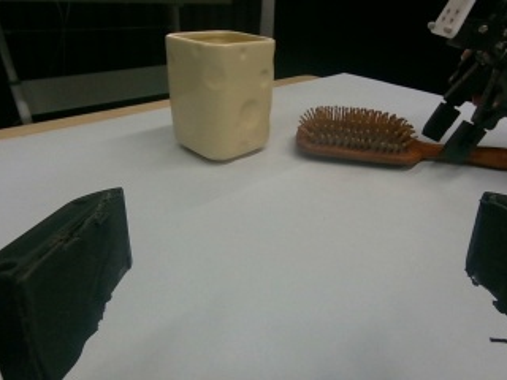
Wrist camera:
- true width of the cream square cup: 100 mm.
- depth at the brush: 342 mm.
